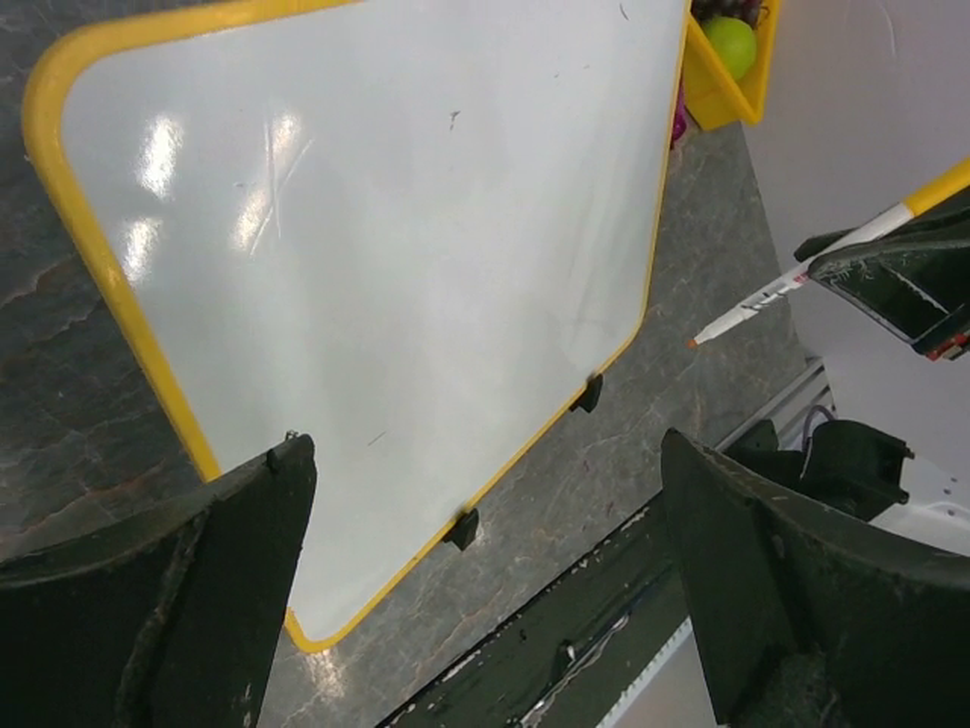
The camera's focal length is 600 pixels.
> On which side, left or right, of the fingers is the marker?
right
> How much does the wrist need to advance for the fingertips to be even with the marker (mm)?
about 178 millimetres
